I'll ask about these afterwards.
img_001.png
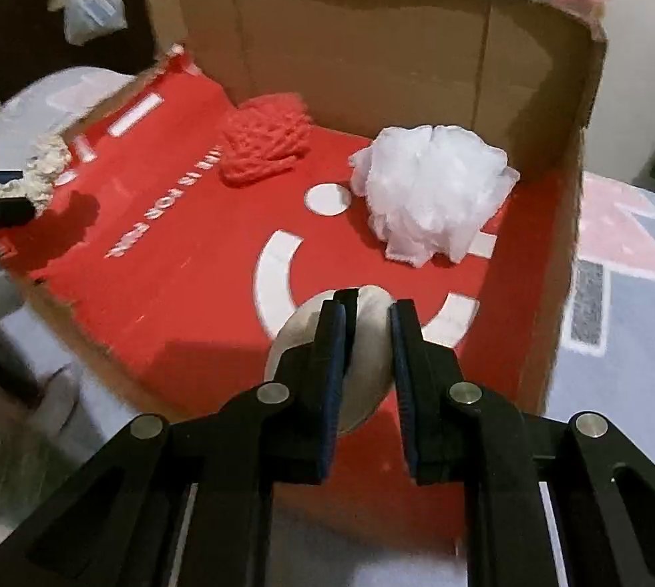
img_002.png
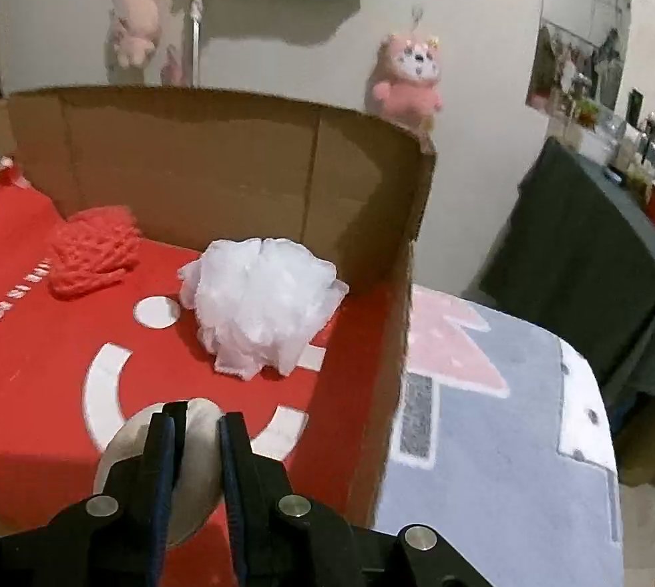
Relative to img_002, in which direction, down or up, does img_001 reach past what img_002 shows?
Down

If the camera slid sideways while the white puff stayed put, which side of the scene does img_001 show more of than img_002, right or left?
Left

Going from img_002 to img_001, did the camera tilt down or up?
Down

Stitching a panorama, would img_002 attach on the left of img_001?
No

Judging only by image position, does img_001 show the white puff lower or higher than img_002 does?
Higher

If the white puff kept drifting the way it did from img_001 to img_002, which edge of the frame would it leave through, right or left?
Left

